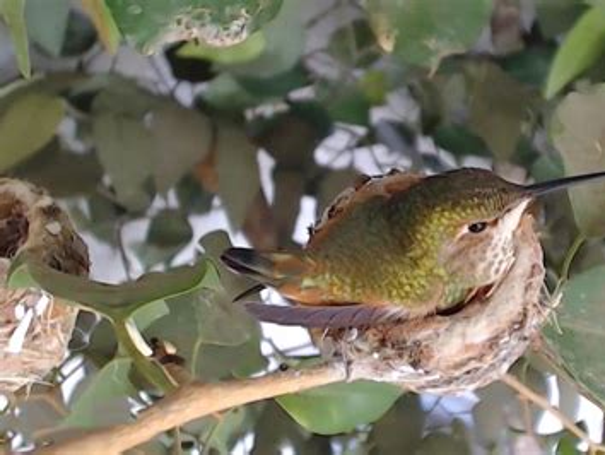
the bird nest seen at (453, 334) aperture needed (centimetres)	4.6
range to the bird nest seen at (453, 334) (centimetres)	39.8
